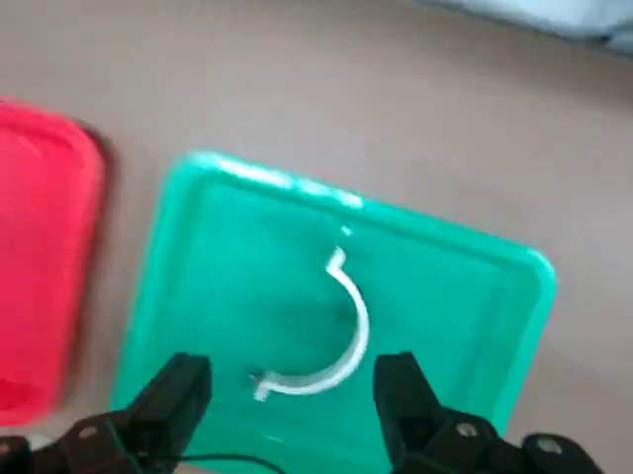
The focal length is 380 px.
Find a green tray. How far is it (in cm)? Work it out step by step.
Location: (475, 277)
Edges: (141, 284), (517, 397)
Span in the image = sqrt((517 - 141)^2 + (397 - 284)^2) = 393 px
Physical span: about 32.9 cm
Distance from the camera = focal length * physical span / span in the image = 380 * 32.9 / 393 = 31.8 cm
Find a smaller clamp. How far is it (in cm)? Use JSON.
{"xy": [362, 327], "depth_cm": 32.9}
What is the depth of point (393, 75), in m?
0.316
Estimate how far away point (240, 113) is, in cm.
31.7
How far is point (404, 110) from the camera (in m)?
0.320
